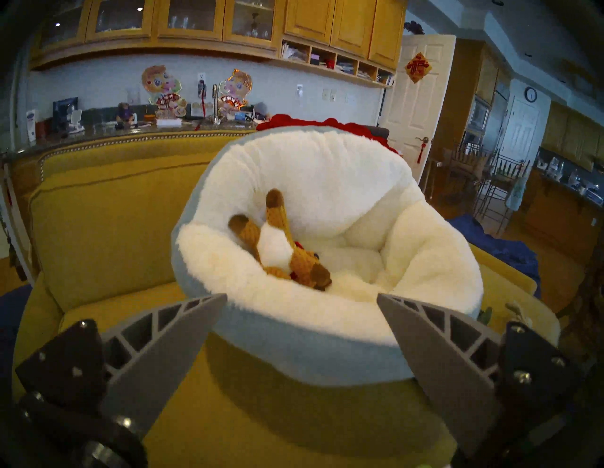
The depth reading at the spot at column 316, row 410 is 29.2 centimeters.
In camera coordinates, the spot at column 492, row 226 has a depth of 284.3 centimeters.
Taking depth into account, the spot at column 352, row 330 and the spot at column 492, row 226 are 369.0 centimeters apart.
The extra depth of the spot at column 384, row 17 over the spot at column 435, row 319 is 167.3 centimeters.
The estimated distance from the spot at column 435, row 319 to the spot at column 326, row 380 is 19.0 centimeters.
